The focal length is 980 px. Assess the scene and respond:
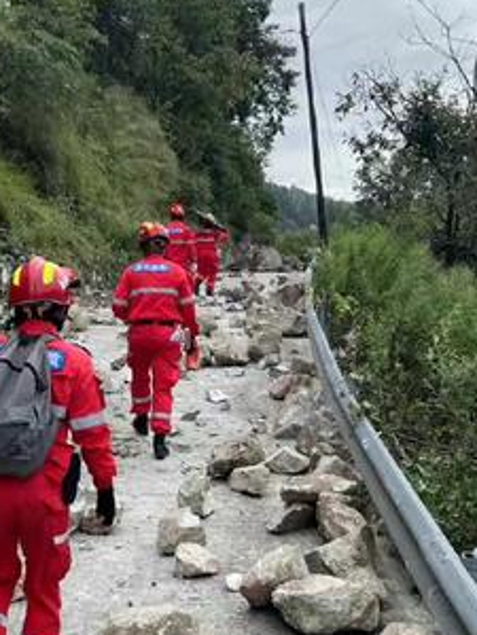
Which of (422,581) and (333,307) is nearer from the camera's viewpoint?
(422,581)

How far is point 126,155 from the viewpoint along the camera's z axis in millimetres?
29022

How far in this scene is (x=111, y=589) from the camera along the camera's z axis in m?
4.93

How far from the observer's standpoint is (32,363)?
12.4 ft

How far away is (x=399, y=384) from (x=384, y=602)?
10.4ft

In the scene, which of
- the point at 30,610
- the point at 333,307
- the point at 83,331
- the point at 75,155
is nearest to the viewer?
the point at 30,610

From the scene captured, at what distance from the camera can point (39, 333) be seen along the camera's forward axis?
3.95 meters

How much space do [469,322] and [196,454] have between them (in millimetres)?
2324

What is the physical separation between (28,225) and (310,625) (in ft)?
46.7

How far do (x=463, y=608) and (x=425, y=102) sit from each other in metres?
20.0

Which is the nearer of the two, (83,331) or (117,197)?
(83,331)

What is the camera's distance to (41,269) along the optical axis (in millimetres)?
4007

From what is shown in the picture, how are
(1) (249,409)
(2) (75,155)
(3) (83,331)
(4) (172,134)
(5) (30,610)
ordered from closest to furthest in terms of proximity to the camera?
1. (5) (30,610)
2. (1) (249,409)
3. (3) (83,331)
4. (2) (75,155)
5. (4) (172,134)

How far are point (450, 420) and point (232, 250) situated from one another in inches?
1261

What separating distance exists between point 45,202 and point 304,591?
1697 cm

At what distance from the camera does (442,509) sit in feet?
15.2

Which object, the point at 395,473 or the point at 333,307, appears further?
the point at 333,307

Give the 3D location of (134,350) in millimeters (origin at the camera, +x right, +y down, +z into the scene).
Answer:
(-866, 275, 8124)

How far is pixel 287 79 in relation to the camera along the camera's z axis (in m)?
46.2

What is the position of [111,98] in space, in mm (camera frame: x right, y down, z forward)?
(-4024, -6869, 31226)

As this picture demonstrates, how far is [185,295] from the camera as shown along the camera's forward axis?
332 inches

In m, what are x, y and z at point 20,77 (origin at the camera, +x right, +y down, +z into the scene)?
(-4.50, -4.93, 20.31)

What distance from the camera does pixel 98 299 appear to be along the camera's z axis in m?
18.6
